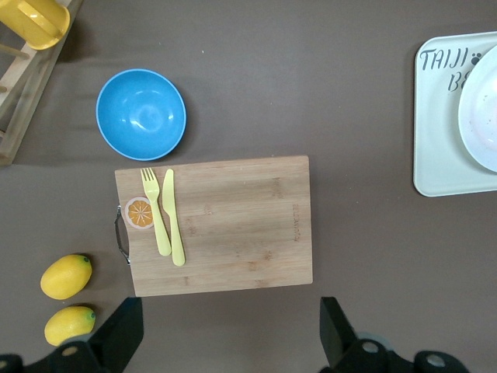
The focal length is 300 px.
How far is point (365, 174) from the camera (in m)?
0.53
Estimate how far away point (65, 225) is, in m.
0.54
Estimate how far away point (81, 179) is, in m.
0.52
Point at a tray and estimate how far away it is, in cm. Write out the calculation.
Pixel: (443, 116)
Edges: (455, 36), (455, 194)
Size in pixels = 194 - 36 = 158 px
Actual size ≈ 26.7 cm
Depth = focal length × actual size / size in pixels = 300 × 26.7 / 158 = 50.7 cm
